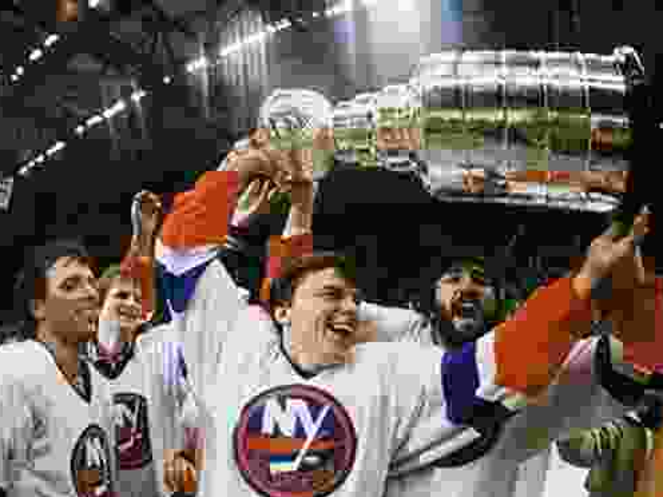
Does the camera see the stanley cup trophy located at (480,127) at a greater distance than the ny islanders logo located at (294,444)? No
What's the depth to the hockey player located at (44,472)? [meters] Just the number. 4.04
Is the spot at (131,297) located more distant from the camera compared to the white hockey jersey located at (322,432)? Yes
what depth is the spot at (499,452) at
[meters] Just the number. 3.93
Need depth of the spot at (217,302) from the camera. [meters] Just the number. 3.99
